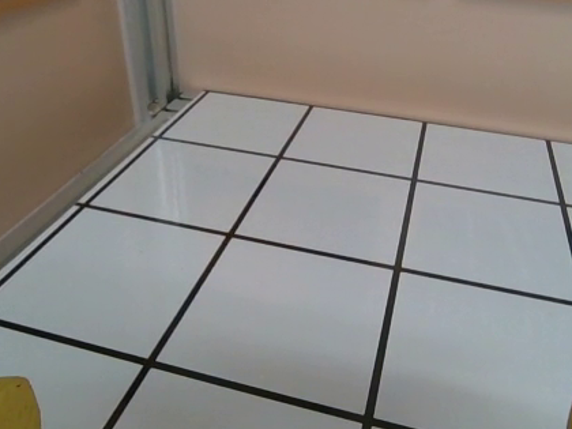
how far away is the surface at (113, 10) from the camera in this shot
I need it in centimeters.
47.2 centimeters.
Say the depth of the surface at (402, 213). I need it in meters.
0.346 meters.
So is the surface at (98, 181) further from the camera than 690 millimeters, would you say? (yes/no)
No.
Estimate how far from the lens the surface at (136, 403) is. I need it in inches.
8.9 inches.
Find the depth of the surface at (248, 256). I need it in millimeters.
307 millimeters.
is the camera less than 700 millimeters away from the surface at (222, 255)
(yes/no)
Yes.
